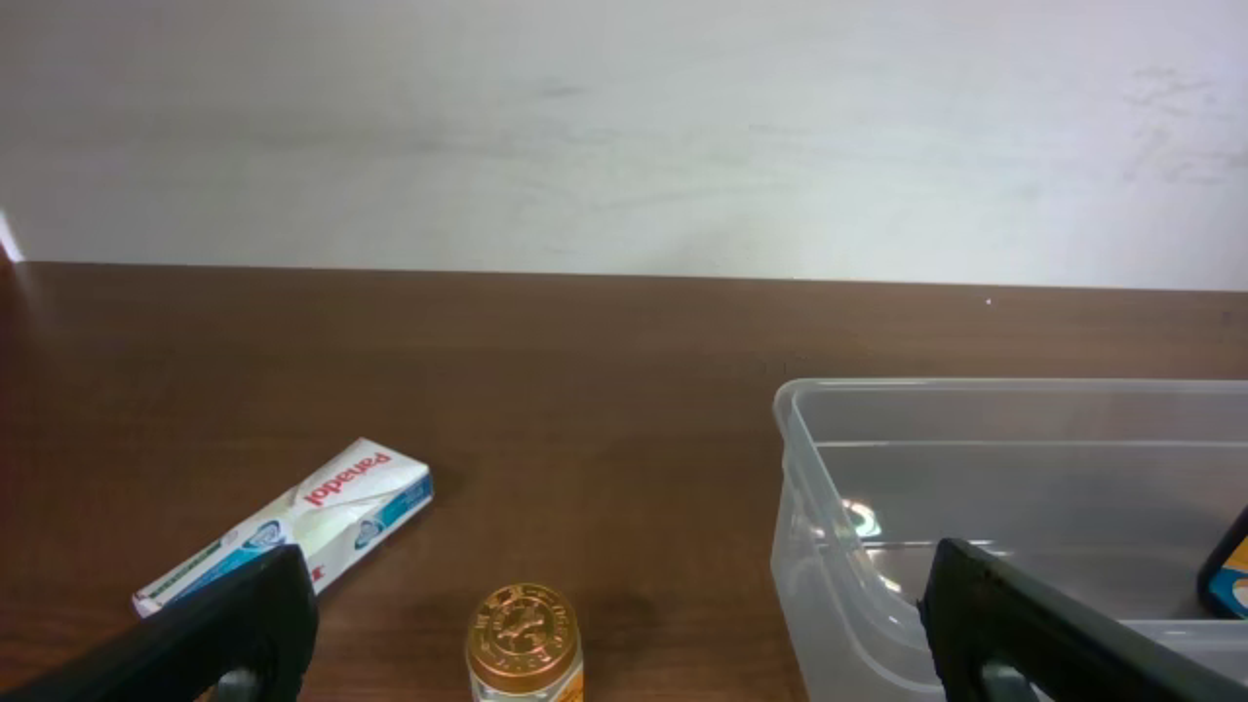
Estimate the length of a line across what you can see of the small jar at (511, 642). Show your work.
Real size ~ 4.0 cm
Endpoints: (467, 642), (580, 642)
Size in the image = 580 - 467 = 113 px
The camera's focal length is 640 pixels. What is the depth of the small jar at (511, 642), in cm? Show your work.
Depth = focal length * real size / size in the image = 640 * 4.0 / 113 = 22.7 cm
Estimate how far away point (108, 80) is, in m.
0.549
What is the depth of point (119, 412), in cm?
41.0
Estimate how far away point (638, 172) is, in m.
0.601
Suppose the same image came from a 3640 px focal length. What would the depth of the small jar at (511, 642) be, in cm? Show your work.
Depth = focal length * real size / size in the image = 3640 * 4.0 / 113 = 128.8 cm
